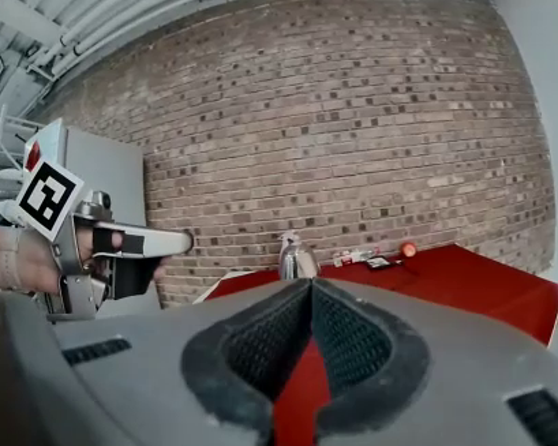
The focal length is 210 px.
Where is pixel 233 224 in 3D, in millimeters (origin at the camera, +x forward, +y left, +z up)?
(1103, 237, -10)

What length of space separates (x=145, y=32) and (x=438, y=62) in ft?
7.016

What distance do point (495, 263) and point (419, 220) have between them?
1.366 feet

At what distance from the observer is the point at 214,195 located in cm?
110.5

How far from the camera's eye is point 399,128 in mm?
842

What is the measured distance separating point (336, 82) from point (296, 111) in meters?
0.264

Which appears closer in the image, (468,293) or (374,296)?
(374,296)

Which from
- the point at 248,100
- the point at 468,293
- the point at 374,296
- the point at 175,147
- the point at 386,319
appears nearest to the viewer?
the point at 386,319

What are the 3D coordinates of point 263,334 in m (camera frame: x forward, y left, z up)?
(0.079, 0.007, -0.043)

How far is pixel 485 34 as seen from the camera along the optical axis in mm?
557

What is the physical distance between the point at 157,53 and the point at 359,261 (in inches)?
72.89

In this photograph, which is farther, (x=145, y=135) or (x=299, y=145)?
(x=145, y=135)

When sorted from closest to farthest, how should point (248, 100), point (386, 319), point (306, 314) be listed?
point (386, 319), point (306, 314), point (248, 100)

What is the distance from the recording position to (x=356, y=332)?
0.074 meters

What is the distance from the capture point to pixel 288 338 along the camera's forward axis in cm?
9.6

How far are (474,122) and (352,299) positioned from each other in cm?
132.2

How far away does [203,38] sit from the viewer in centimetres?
98.8

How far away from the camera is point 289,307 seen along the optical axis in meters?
0.097

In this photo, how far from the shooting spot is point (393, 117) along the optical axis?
2.749ft

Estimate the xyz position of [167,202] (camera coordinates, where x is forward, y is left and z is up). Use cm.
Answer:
(118.0, 66.5, 10.0)

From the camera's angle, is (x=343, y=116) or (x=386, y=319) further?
(x=343, y=116)

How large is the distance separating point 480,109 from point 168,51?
6.717ft

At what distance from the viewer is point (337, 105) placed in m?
0.892
